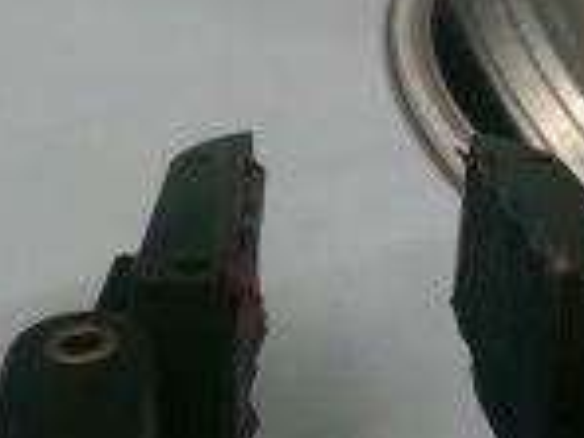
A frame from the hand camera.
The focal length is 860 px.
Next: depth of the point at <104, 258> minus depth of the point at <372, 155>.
-0.022 metres.
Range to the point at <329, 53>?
0.182 metres.
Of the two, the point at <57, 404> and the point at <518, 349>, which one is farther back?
The point at <518, 349>.
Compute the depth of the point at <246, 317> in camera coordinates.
0.082 metres.
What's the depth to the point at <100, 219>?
0.148 metres.
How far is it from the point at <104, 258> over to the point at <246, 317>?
0.066 metres.
